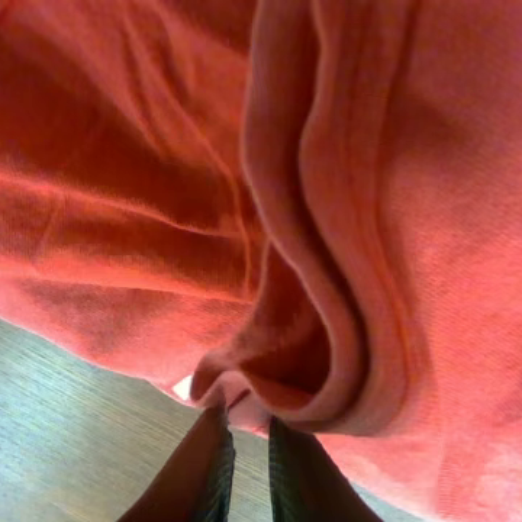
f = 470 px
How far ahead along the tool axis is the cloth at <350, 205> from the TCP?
13 mm
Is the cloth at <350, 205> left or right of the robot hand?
right
